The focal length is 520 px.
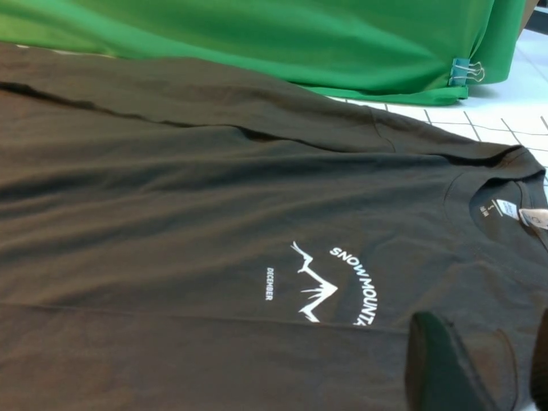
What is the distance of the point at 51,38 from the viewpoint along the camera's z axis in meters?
0.631

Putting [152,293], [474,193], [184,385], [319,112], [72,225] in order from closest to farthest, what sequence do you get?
[184,385] → [152,293] → [72,225] → [474,193] → [319,112]

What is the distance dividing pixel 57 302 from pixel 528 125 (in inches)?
21.58

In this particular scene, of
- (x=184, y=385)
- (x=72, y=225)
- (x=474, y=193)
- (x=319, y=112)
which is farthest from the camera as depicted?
(x=319, y=112)

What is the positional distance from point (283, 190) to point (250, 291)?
12.8 centimetres

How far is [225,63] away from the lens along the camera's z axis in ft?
2.094

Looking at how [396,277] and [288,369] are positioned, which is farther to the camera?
[396,277]

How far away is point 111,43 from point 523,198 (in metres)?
0.483

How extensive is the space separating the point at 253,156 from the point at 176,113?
118 mm

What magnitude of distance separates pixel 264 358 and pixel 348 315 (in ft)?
0.211

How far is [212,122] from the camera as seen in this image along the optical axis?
54.1cm

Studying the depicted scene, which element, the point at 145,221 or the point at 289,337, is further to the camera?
the point at 145,221

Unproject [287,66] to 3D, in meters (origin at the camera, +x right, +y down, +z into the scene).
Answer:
(0.018, -0.172, 0.644)

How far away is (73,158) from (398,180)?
0.937 ft

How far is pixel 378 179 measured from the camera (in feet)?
1.542

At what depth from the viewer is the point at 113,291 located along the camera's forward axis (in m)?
0.329

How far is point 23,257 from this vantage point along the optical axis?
34.9 cm

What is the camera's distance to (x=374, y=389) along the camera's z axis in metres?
0.281

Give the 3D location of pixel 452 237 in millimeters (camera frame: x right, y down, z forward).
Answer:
(142, 26, 406)

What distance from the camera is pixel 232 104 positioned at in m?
0.581

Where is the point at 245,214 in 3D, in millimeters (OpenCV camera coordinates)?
(-22, 7, 410)

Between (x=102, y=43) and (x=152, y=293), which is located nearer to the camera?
(x=152, y=293)

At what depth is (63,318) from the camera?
309 millimetres
